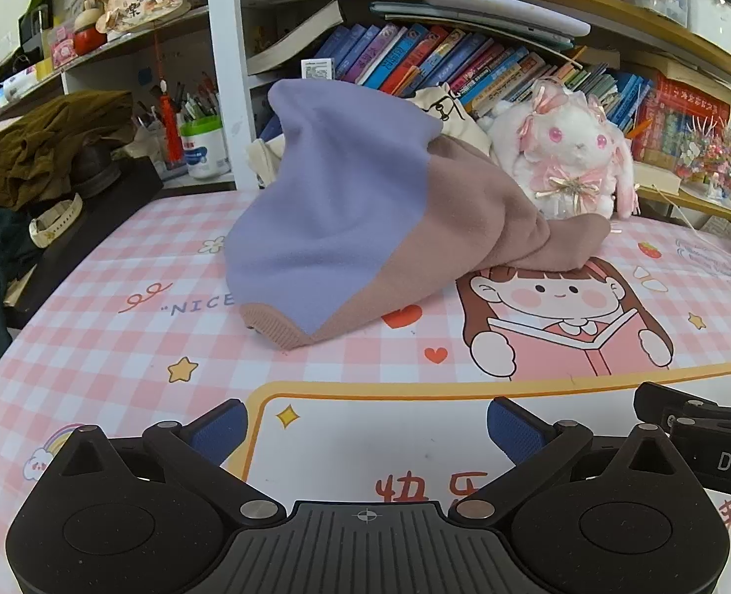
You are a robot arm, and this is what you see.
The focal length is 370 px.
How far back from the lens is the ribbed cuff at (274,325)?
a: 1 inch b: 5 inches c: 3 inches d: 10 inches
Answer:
d
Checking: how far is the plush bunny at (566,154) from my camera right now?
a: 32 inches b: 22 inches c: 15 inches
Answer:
c
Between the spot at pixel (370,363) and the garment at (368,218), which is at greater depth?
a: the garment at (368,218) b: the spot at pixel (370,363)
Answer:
a
